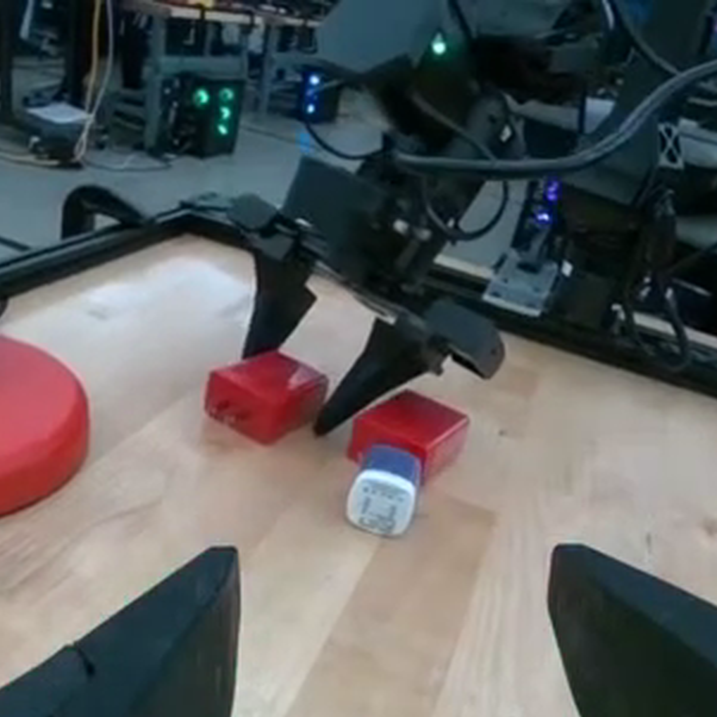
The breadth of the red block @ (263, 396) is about 60 mm.
